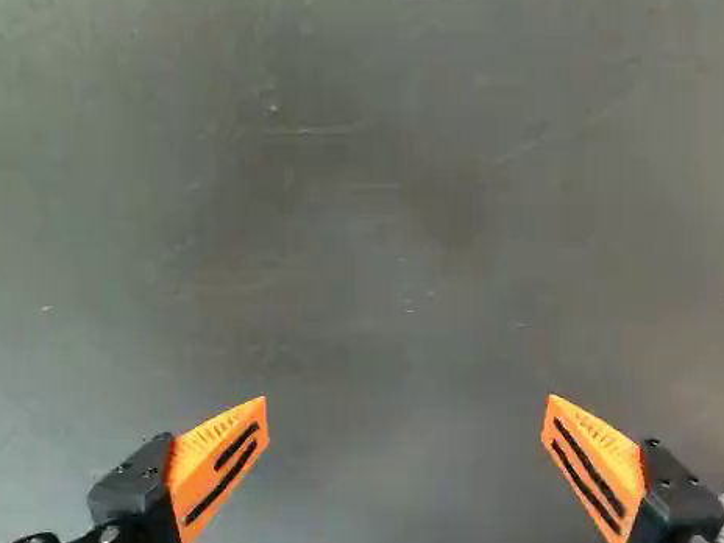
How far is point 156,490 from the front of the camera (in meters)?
0.113

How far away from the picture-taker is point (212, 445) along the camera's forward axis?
14.0 cm

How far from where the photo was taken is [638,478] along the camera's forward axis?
0.349ft

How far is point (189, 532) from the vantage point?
4.76 inches

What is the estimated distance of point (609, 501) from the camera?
0.365ft

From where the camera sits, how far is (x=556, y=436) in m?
0.155
